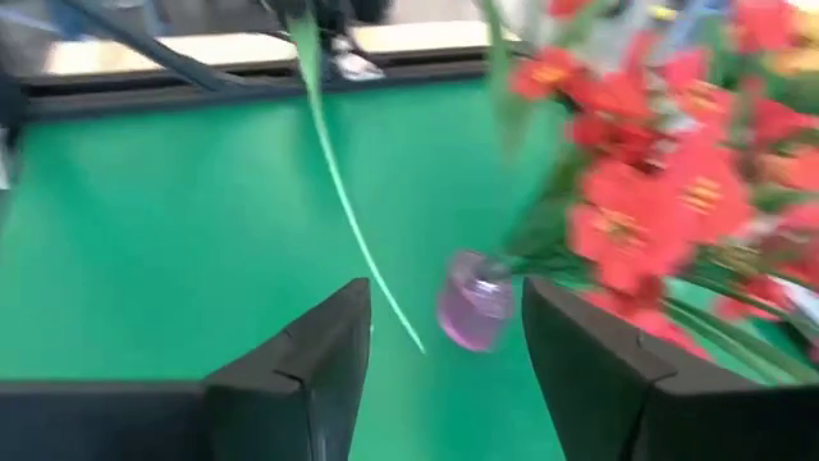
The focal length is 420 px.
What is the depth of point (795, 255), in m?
0.155
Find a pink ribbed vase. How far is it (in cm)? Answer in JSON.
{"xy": [474, 304], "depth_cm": 33.1}
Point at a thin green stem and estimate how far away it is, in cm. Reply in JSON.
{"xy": [343, 192], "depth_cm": 47.7}
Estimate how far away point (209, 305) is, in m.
0.372
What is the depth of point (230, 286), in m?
0.386
